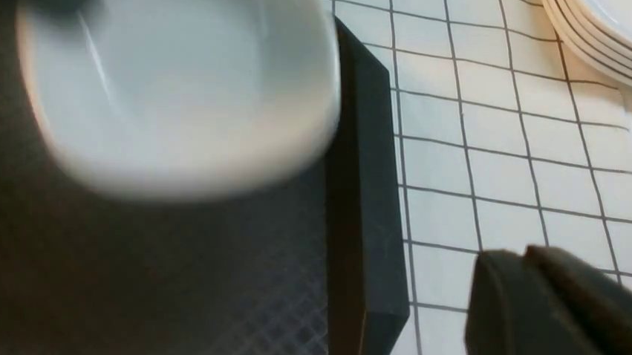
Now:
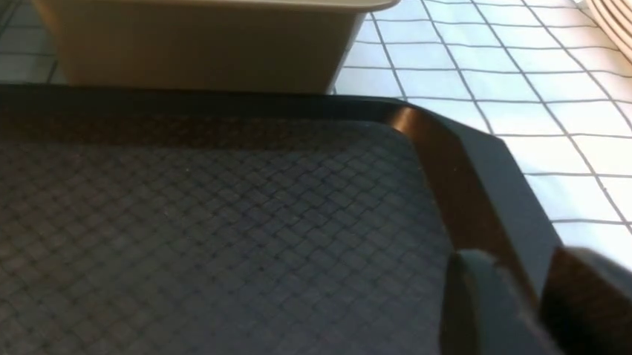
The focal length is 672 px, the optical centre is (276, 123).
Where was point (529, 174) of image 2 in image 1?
[406, 91]
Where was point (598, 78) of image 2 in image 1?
[504, 3]
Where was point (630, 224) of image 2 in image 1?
[468, 149]
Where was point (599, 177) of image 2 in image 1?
[463, 103]
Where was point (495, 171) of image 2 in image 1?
[372, 100]
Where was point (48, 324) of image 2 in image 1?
[11, 171]
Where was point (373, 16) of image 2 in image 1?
out of view
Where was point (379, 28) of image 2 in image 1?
out of view
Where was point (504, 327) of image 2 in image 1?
on the gripper
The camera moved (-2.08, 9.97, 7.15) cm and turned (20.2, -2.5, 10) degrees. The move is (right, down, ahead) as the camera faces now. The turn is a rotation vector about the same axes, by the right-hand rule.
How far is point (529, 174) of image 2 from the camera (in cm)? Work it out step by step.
Match in image 1: (406, 91)
Lens distortion: small
Without the rotation = (406, 91) rotated by (-20.2, 2.5, -10) degrees = (456, 307)
Parallax in y = 307 - 174 = 133 px
Pixels from centre = 307 - 123 = 184 px
Depth = (focal length * move down - pixels from centre * move ahead) / parallax = (672 * 9.97 - 184 * 7.15) / 133 = (6699.84 - 1315.6) / 133 = 5384.24 / 133 = 40.5 cm
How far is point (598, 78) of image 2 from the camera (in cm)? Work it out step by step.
Match in image 1: (504, 3)
Lens distortion: small
Without the rotation = (504, 3) rotated by (-20.2, 2.5, -10) degrees = (531, 200)
Parallax in y = 200 - 78 = 122 px
Pixels from centre = 200 - 123 = 77 px
Depth = (focal length * move down - pixels from centre * move ahead) / parallax = (672 * 9.97 - 77 * 7.15) / 122 = (6699.84 - 550.55) / 122 = 6149.29 / 122 = 50.4 cm
